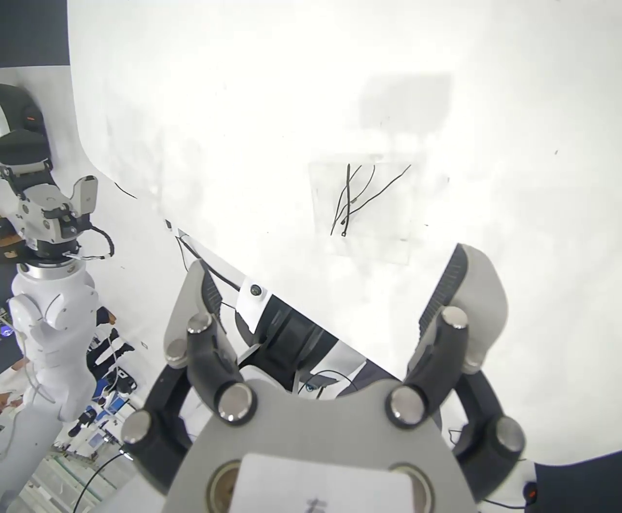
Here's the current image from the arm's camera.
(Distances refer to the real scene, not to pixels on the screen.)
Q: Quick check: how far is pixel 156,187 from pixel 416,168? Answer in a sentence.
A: Measured point to point, pixel 156,187 and pixel 416,168 are 38.1 centimeters apart.
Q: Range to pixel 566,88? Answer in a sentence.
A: Looking through the camera, pixel 566,88 is about 14.6 centimeters away.
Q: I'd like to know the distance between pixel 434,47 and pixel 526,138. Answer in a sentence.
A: Going straight from pixel 434,47 to pixel 526,138 covers 9.6 centimeters.
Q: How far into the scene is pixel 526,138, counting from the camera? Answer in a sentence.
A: The distance between the lens and pixel 526,138 is 16.9 centimeters.
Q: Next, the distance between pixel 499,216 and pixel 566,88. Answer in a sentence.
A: The direct distance between pixel 499,216 and pixel 566,88 works out to 10.0 centimeters.
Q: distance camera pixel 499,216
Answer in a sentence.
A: Along the camera's viewing axis, pixel 499,216 is 20.2 centimeters out.
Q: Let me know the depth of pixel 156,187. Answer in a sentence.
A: Along the camera's viewing axis, pixel 156,187 is 35.2 centimeters out.
